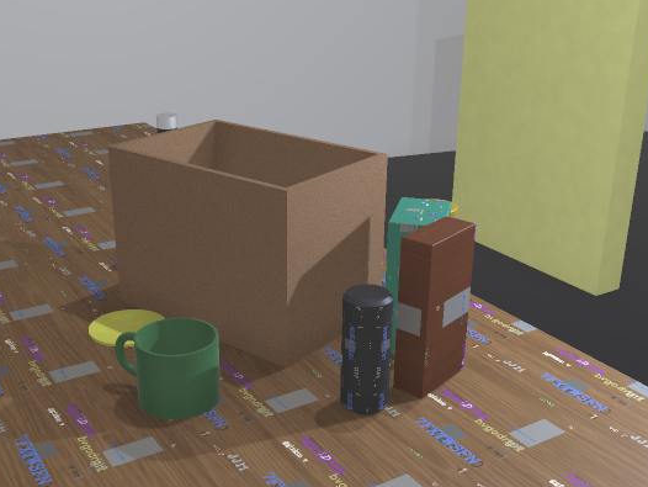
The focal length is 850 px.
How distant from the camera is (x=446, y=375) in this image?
98.5 cm

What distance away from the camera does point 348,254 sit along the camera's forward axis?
1061mm

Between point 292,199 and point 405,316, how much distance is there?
7.04 inches

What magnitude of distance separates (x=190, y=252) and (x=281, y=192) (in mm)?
182

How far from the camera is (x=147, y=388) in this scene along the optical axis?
0.90 meters

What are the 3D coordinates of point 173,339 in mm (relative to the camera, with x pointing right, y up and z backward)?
(-172, -109, -966)

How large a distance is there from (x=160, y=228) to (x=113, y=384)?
8.41 inches

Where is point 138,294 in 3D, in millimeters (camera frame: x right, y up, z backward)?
(-251, -68, -1148)

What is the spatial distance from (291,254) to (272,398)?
16.2 cm

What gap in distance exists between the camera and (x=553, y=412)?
932 millimetres

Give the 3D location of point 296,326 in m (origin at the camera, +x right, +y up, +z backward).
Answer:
(-0.033, -0.097, -1.006)

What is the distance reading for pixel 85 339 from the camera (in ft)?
3.50

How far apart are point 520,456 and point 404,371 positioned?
0.533 feet

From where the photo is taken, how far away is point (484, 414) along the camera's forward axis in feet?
3.03

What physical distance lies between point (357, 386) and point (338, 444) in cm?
6.8

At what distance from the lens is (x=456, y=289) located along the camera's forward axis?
952 millimetres

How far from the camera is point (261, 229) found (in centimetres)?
97.2

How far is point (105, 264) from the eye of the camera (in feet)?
4.26
